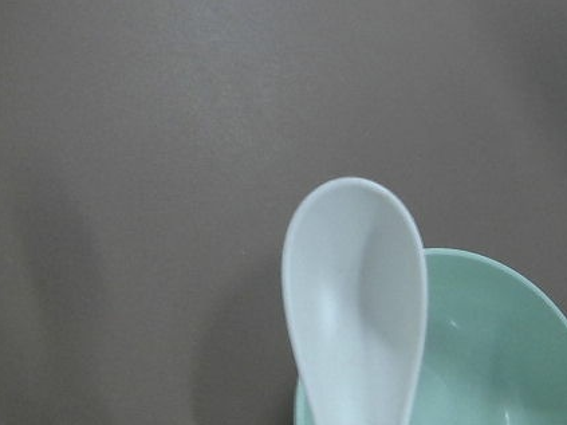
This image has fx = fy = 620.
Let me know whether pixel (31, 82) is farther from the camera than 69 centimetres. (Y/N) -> N
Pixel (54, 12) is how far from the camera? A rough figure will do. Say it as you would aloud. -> thirty-two centimetres
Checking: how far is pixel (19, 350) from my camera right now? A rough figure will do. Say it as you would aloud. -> twenty-six centimetres
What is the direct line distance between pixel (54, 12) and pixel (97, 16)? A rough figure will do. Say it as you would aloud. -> two centimetres
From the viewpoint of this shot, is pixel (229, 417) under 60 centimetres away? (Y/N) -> Y
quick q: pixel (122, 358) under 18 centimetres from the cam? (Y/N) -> N
